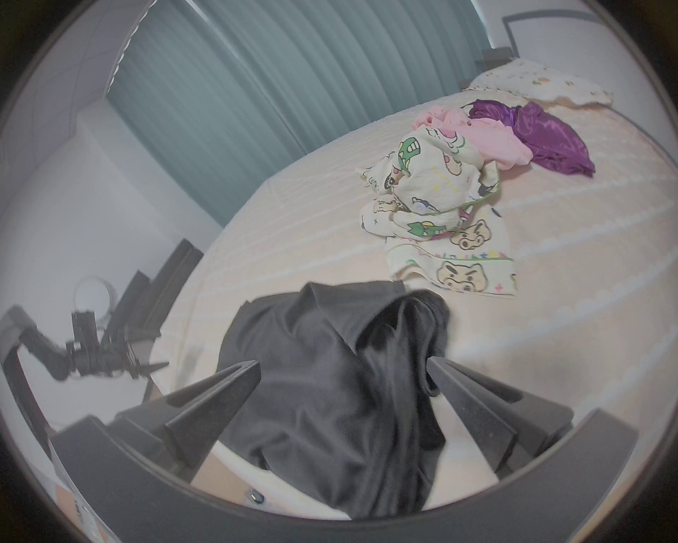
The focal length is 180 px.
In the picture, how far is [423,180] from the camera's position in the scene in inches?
6.34

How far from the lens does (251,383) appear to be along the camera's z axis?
0.078 meters

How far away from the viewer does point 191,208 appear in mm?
1878

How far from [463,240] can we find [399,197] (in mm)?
89

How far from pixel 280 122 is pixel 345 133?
55.2 centimetres

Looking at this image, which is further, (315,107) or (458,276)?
(315,107)

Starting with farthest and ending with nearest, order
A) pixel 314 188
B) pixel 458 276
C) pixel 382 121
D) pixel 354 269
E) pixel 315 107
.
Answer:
pixel 315 107
pixel 382 121
pixel 314 188
pixel 354 269
pixel 458 276

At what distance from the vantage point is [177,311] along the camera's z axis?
1.935 feet

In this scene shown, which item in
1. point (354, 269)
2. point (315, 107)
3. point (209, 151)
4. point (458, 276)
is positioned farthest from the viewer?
point (209, 151)

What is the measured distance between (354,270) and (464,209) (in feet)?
0.512

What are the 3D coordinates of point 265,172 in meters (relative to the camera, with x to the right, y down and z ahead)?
(-0.741, -0.996, 1.631)

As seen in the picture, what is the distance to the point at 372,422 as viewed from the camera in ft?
0.367

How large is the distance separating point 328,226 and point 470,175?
25.1cm

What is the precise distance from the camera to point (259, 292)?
0.334m

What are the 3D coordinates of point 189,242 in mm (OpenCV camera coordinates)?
(-1846, -361, 1863)

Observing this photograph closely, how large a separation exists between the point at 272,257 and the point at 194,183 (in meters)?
2.352

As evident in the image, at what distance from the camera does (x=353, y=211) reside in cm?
33.9

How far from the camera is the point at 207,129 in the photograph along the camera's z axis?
123.4cm

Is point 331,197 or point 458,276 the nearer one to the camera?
point 458,276

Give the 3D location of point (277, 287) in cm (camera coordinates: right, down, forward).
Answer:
(-10.8, 2.7, 31.4)

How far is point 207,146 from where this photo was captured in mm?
1386

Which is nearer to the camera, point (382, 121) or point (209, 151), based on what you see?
point (382, 121)

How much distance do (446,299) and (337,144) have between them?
1028 millimetres
